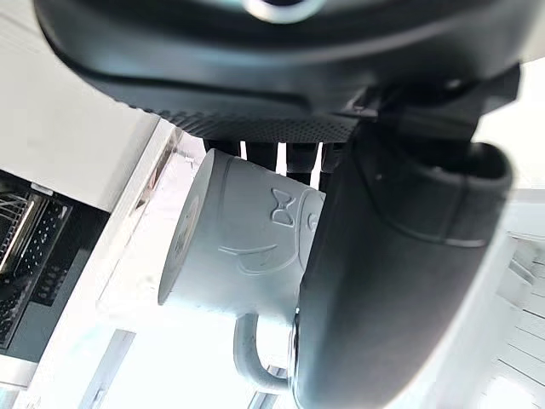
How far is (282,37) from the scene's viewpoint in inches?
1.52

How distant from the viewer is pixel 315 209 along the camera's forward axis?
10.2 cm

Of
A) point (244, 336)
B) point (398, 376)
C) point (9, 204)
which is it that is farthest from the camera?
point (9, 204)

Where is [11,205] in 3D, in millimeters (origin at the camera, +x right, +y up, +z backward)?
(-812, 33, -731)

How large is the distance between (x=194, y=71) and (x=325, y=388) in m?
0.077

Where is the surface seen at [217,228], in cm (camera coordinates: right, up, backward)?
(-2.5, -0.4, -9.1)

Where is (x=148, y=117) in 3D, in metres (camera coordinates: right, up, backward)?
(-0.437, 0.317, -0.805)

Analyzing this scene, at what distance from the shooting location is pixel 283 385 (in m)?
0.090

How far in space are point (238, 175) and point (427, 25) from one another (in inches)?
2.75

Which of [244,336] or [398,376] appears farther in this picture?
[244,336]

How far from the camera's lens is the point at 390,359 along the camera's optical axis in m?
0.056

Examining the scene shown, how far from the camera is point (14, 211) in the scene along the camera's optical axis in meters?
0.737

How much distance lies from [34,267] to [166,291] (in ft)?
3.348

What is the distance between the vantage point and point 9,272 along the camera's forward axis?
76.2 cm

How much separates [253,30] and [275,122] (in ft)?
0.111

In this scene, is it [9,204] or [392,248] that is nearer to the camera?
[392,248]

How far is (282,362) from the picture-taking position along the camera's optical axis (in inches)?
3.68

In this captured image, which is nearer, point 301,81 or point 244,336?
point 301,81

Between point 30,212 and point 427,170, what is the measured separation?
106.8 cm

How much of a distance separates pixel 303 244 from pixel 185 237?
46mm

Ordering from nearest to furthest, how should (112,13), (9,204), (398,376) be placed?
(112,13)
(398,376)
(9,204)

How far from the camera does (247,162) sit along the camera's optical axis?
0.097 metres

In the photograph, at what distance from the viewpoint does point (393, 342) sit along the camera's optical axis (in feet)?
0.177
